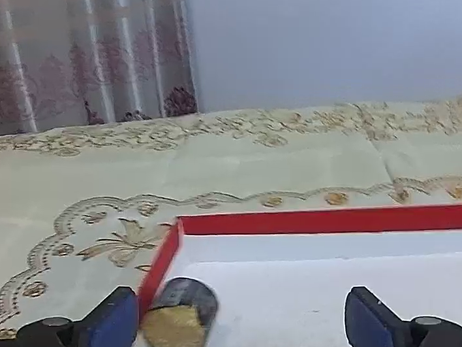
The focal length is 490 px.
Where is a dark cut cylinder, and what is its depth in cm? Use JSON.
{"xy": [179, 317], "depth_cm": 23.0}
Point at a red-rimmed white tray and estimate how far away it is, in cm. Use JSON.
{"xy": [280, 274], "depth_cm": 30.3}
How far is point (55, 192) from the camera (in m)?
0.45
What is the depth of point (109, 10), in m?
1.13
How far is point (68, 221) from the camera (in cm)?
39.9
